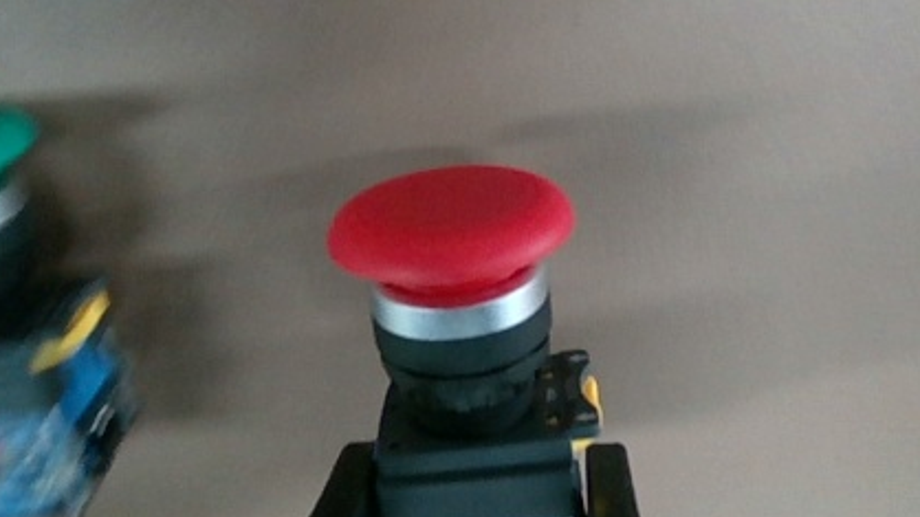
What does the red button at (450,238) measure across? 1.5 in, roughly.
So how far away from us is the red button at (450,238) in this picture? Around 5.1 in.
